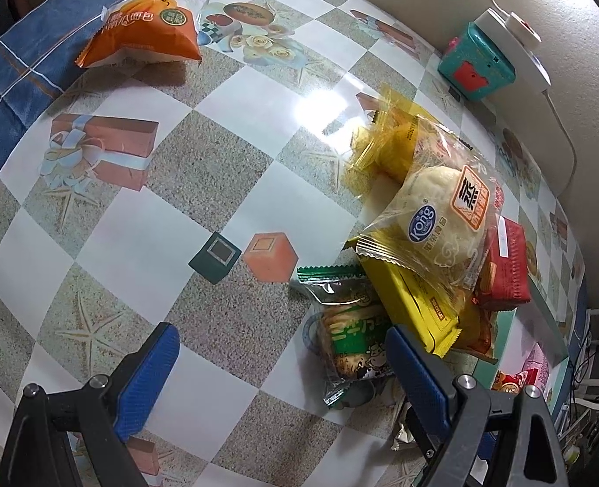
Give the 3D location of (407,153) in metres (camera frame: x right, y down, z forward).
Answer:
(0.074, -0.061, 0.166)

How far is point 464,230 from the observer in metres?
0.13

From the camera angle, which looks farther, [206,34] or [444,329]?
[206,34]

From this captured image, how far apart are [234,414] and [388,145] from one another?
19.8 centimetres

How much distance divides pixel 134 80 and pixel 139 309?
16.4cm

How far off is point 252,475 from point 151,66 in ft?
0.99

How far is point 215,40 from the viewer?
17.2 cm

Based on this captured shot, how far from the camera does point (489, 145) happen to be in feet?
0.87

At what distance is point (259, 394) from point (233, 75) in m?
0.22

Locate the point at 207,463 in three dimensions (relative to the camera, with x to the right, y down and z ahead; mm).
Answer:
(-54, 135, 117)

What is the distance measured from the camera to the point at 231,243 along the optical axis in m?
0.15

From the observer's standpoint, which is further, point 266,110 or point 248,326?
point 266,110

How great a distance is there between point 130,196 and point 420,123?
188 millimetres

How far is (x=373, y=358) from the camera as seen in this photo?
5.52 inches

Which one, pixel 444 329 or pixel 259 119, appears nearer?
pixel 444 329

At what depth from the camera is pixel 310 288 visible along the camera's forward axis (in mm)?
151

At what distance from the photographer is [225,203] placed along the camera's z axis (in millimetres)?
152

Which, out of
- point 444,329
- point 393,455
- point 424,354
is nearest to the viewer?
point 424,354

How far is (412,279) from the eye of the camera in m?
0.14

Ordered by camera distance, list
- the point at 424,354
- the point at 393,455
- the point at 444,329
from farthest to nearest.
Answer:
1. the point at 393,455
2. the point at 444,329
3. the point at 424,354

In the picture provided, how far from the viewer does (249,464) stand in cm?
12.5

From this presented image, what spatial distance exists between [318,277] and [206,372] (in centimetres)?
8.4

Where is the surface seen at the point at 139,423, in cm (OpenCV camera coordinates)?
(-5.1, 5.9, 6.1)
